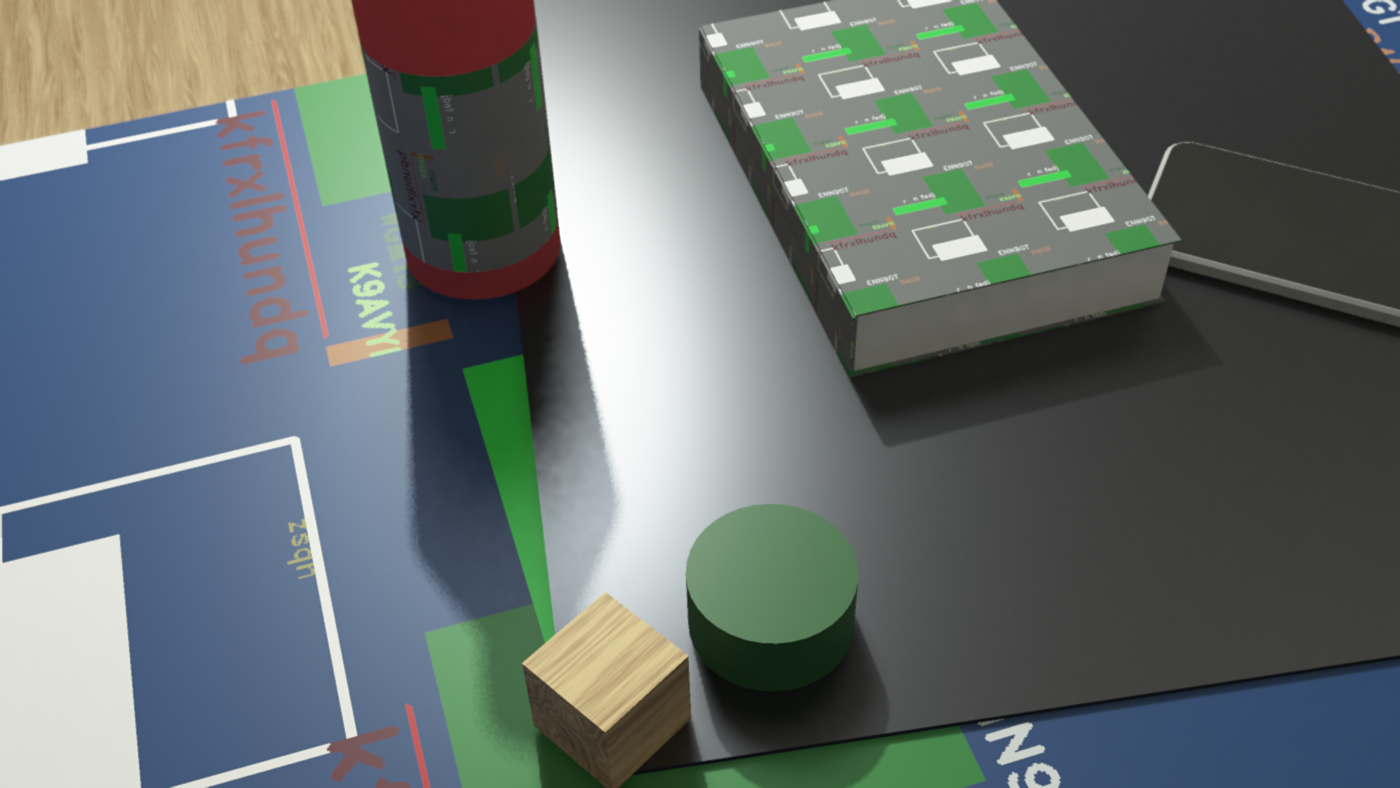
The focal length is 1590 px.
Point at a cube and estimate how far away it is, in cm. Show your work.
Pixel: (608, 690)
Edge pixels: (557, 634), (662, 745)
Span in pixels = sqrt((662 - 557)^2 + (745 - 634)^2) = 153 px
Actual span ≈ 4.9 cm
Distance = focal length * actual span / span in pixels = 1590 * 4.9 / 153 = 50.9 cm
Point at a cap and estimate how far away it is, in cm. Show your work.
Pixel: (771, 596)
Edge pixels: (772, 504), (772, 690)
Span in pixels = 690 - 504 = 186 px
Actual span ≈ 6.2 cm
Distance = focal length * actual span / span in pixels = 1590 * 6.2 / 186 = 53.0 cm
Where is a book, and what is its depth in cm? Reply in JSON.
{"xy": [929, 176], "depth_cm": 64.3}
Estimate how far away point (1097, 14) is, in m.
0.78
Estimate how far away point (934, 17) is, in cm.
71.9
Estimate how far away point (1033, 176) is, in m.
0.64
